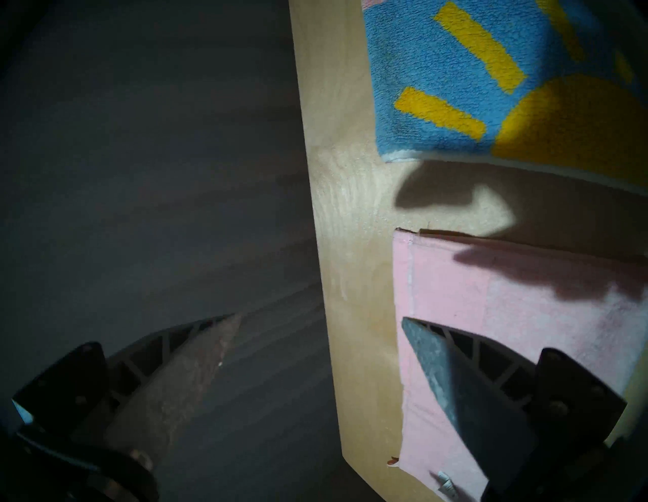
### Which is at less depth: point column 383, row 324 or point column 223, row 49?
That would be point column 383, row 324.

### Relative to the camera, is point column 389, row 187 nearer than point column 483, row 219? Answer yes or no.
no

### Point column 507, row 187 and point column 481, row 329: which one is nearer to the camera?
Point column 507, row 187, it seems.

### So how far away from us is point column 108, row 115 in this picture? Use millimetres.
495 millimeters or so.

